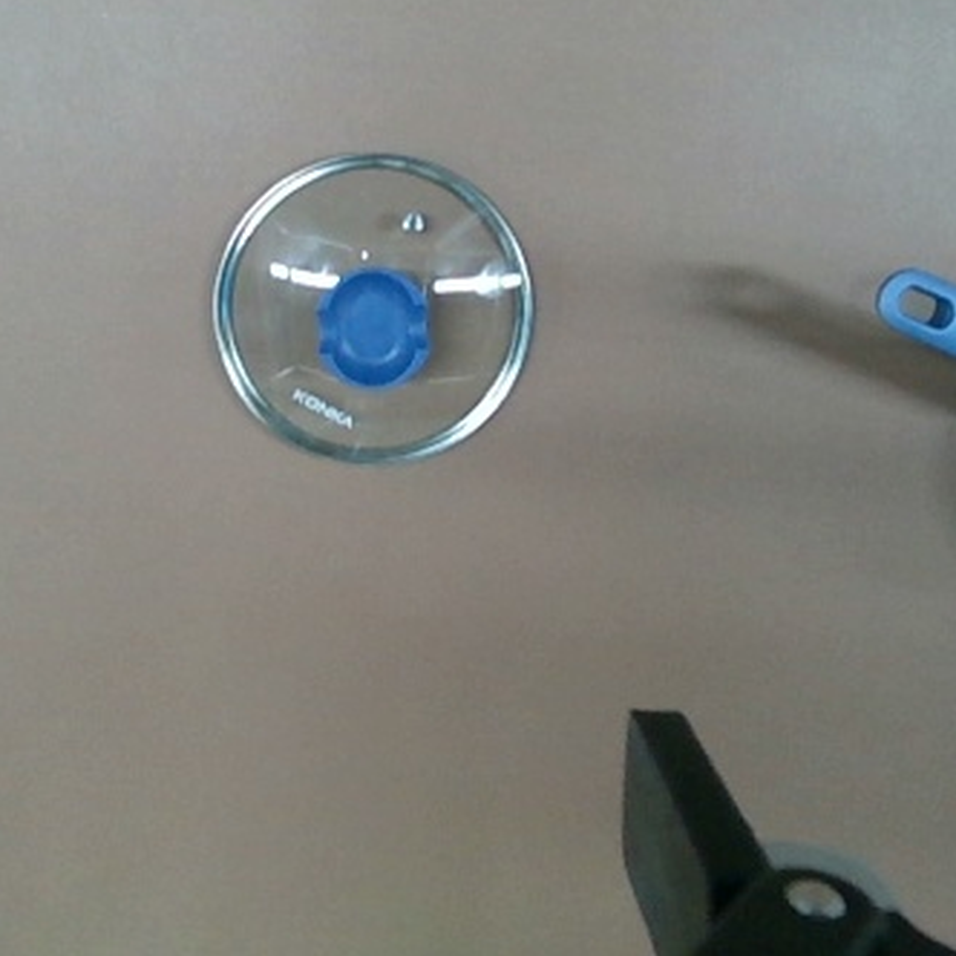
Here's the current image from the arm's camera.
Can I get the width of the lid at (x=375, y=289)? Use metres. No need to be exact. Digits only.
0.17
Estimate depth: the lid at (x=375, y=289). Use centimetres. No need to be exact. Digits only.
56
